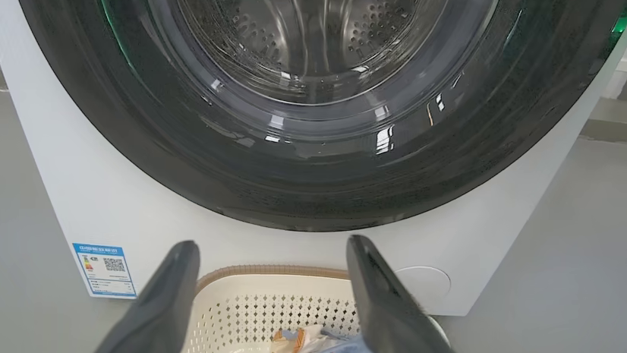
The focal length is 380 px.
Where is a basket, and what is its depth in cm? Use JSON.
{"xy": [256, 299], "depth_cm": 50.0}
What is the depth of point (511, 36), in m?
0.304
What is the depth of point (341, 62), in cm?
38.6
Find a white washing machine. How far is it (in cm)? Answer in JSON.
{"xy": [300, 81], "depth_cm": 39.4}
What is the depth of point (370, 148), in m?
0.380
